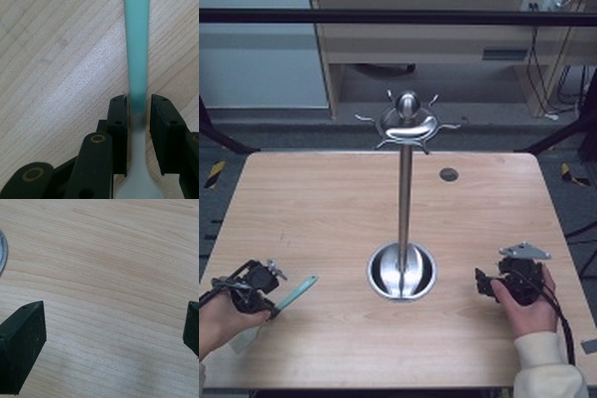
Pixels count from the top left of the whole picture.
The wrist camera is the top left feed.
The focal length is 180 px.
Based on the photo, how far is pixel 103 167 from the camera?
0.057 meters

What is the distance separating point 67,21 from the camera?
0.373 ft

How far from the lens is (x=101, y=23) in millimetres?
111

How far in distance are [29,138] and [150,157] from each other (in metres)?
0.080

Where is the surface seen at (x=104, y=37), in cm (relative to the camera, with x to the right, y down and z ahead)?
(0.3, -3.8, 11.1)

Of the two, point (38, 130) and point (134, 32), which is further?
point (38, 130)

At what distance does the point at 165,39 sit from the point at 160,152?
6.8 cm

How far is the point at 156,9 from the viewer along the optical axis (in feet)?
0.345

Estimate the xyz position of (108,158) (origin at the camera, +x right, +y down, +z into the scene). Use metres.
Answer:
(0.003, 0.020, 0.060)

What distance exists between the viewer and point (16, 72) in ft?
0.402

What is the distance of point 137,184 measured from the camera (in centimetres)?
10.5

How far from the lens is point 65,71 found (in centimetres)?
11.8

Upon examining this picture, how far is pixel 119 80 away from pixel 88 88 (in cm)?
2.0

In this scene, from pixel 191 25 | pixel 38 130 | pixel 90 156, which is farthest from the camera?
pixel 38 130

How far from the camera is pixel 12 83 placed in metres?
0.124

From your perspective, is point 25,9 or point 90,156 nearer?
point 90,156

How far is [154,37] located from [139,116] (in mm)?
50
